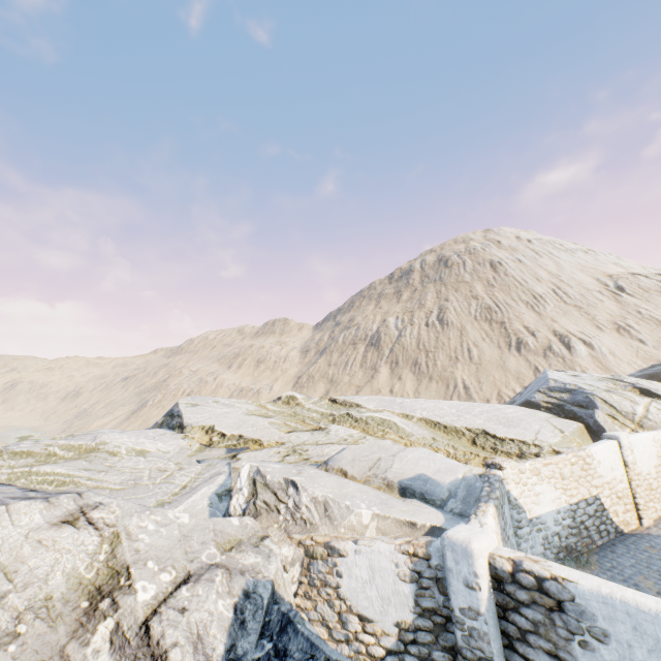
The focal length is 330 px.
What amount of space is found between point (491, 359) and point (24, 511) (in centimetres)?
5352

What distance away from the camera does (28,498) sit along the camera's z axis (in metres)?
5.29

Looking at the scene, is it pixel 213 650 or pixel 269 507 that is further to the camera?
pixel 269 507

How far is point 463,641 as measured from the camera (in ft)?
17.0

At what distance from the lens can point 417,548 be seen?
5812 millimetres

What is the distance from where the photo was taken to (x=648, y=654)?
12.3 ft

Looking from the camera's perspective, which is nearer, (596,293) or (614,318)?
(614,318)

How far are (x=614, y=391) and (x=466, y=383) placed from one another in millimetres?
28598

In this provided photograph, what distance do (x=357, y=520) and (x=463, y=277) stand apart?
7450 cm

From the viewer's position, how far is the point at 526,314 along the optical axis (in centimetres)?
5659

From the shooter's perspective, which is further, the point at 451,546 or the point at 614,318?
the point at 614,318

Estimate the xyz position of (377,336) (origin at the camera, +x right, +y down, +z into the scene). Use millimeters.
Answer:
(9722, 1175, 68375)

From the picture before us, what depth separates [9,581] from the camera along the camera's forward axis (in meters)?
4.43

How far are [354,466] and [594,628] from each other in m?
6.64

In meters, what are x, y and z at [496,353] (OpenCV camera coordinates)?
(25.56, 3.58, 50.97)

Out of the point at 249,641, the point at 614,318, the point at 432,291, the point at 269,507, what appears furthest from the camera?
the point at 432,291

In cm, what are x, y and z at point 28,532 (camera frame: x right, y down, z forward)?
(-446, 298, 488)

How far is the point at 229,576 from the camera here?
5465 mm

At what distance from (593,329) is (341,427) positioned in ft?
171

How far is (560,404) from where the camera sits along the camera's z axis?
1923cm

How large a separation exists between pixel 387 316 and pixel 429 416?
59641mm

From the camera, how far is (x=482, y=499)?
8047 millimetres

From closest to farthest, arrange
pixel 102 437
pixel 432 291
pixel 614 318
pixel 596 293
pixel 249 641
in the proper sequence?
pixel 249 641, pixel 102 437, pixel 614 318, pixel 596 293, pixel 432 291
